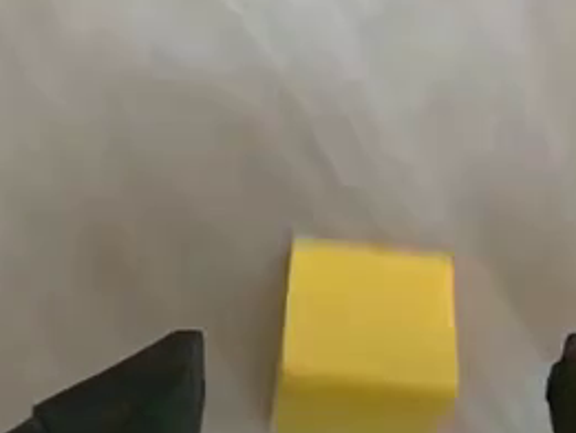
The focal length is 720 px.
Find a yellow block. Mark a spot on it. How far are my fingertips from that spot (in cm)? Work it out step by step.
Where the fingertips would meet: pixel (381, 355), depth ~ 10.9 cm
Yellow block: pixel (367, 341), depth ~ 12.5 cm
Ahead = object depth - fingertip depth = 12.5 - 10.9 = 1.6 cm
Right of the fingertips ~ -0.1 cm
Down from the fingertips ~ 0.0 cm
Total distance = sqrt(ahead**2 + right**2 + down**2) = sqrt(1.6**2 + (-0.1)**2 + 0.0**2) = 1.6 cm
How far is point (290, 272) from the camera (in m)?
0.131
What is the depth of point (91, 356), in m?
0.141
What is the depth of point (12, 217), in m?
0.136
